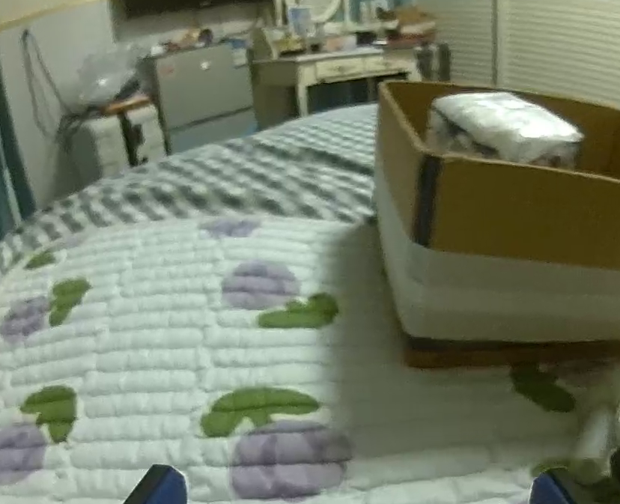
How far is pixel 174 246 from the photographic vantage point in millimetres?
312

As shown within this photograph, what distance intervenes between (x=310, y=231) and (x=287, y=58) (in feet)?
5.916

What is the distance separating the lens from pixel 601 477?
0.147m

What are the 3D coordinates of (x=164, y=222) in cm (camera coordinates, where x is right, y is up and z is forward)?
(-11.1, 2.6, 34.5)

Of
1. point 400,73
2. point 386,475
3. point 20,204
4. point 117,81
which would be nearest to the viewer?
point 386,475

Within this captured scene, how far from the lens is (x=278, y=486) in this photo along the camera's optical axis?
0.541ft

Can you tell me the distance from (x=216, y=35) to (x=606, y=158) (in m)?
1.825

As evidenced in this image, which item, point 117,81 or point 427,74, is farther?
point 427,74

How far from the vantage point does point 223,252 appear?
0.304 metres

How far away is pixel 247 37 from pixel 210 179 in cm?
192.1

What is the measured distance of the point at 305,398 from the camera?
0.665 feet

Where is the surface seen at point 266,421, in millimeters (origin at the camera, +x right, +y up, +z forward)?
(-20, -73, 191)

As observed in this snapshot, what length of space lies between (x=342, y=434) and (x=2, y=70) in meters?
2.004

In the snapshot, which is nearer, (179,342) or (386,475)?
(386,475)

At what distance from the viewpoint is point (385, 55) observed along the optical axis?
2.107 m

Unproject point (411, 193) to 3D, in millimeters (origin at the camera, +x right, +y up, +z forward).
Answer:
(42, 25, 191)

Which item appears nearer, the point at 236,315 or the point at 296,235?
the point at 236,315

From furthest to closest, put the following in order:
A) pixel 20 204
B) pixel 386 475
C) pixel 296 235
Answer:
1. pixel 20 204
2. pixel 296 235
3. pixel 386 475

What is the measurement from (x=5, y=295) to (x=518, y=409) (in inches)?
13.43

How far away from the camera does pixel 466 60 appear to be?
2430 mm

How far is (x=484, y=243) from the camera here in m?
0.182

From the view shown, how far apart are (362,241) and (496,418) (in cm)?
16.9

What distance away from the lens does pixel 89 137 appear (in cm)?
148.3
